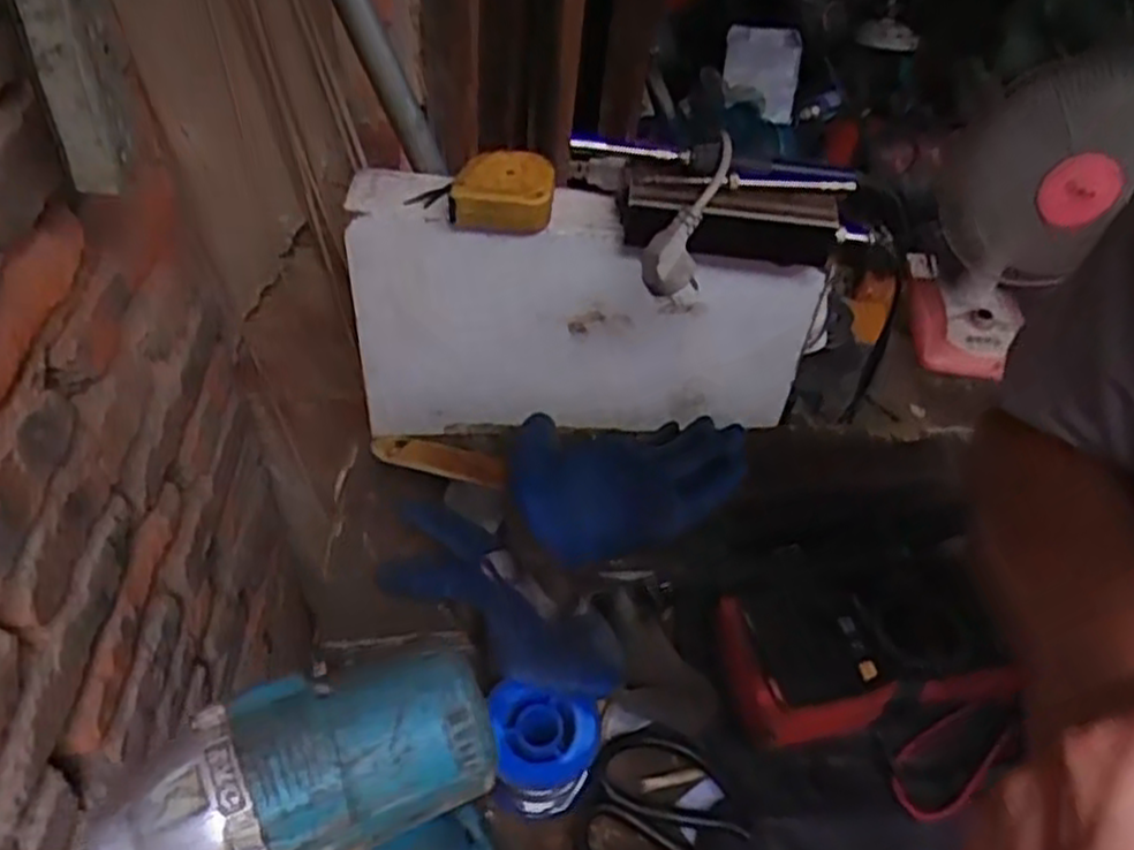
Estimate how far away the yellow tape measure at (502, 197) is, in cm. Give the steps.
Edges: (449, 192), (554, 192)
Actual span ≈ 7.6 cm
Apparent span = 554 − 449 = 105 px
Focal length ≈ 890 px
Depth = focal length × actual span ÷ apparent span = 890 × 7.6 ÷ 105 = 64.4 cm
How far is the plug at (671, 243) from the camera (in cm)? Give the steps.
Edges: (721, 132), (676, 294)
Actual span ≈ 11.5 cm
Apparent span = √((721 − 676)² + (294 − 132)²) = 168 px
Depth = focal length × actual span ÷ apparent span = 890 × 11.5 ÷ 168 = 60.9 cm
